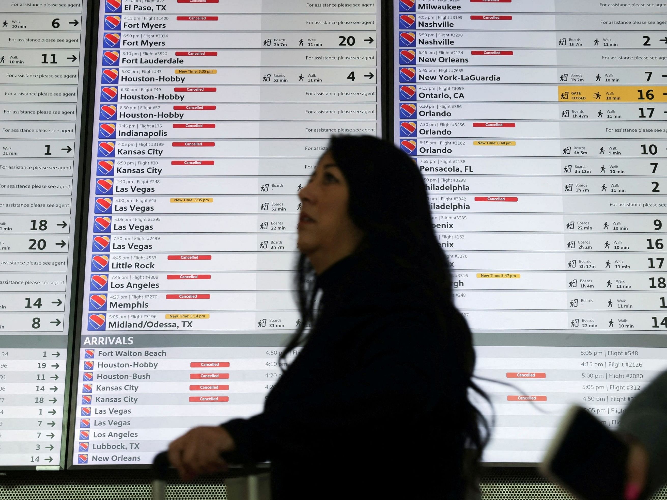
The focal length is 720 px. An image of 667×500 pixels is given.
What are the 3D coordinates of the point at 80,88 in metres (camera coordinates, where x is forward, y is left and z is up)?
(2.50, 0.87, 0.56)

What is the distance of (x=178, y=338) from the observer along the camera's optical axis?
2308mm

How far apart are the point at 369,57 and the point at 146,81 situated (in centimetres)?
78

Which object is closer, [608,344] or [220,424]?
[220,424]

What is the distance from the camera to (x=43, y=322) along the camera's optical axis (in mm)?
2342

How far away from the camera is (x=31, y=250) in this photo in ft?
7.85

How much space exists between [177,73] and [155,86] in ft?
0.29

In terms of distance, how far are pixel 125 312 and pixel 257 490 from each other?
1.44 m

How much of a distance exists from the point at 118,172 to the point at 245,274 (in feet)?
1.83

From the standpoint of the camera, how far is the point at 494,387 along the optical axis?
2.22m

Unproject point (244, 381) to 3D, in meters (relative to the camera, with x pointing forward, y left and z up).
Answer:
(2.28, 0.28, -0.42)

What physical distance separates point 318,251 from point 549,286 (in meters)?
1.11

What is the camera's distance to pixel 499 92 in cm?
246

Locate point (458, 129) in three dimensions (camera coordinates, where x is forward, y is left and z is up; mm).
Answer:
(2433, -427, 413)

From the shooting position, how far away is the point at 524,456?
220cm

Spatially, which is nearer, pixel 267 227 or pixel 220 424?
pixel 220 424

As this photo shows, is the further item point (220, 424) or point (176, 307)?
point (176, 307)

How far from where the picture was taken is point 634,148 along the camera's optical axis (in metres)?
2.39

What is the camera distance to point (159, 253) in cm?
237

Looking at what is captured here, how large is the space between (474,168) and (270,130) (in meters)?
0.70

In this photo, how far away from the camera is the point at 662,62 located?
247 cm
